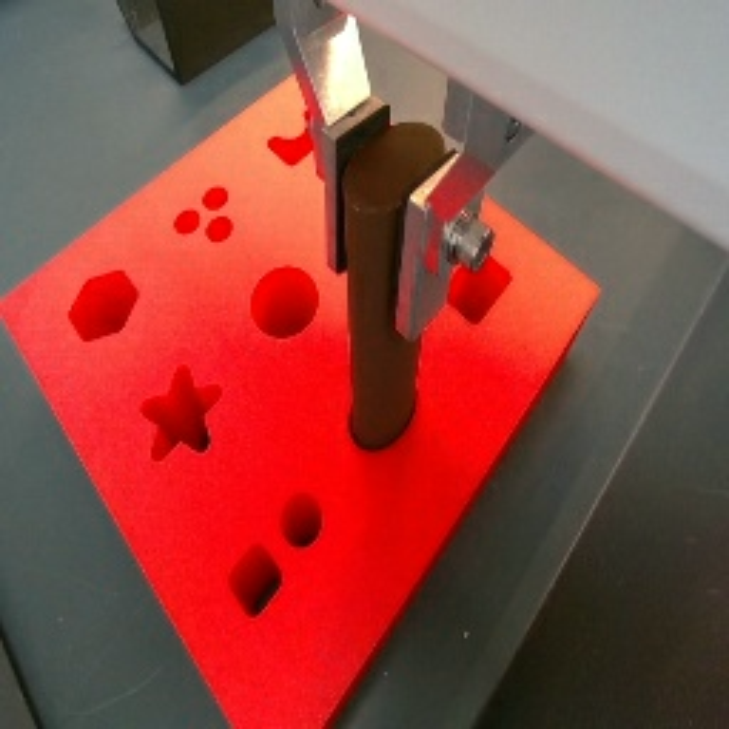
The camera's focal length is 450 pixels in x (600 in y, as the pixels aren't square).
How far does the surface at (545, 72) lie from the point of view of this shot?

Depth: 6.5 cm.

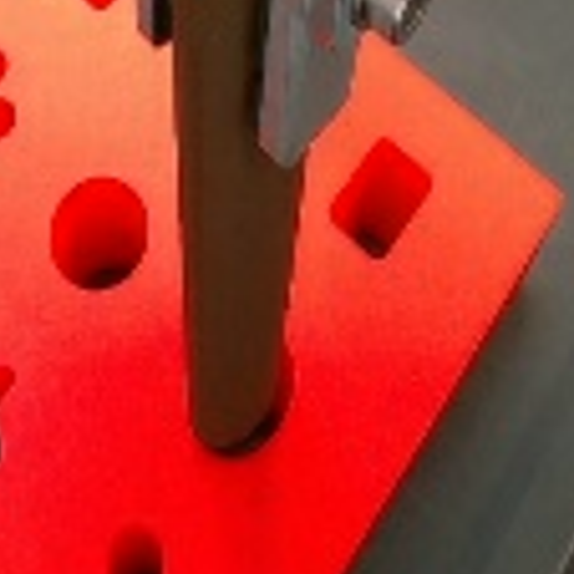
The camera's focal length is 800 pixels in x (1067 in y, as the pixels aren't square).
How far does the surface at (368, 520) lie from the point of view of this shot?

Depth: 25.1 cm.

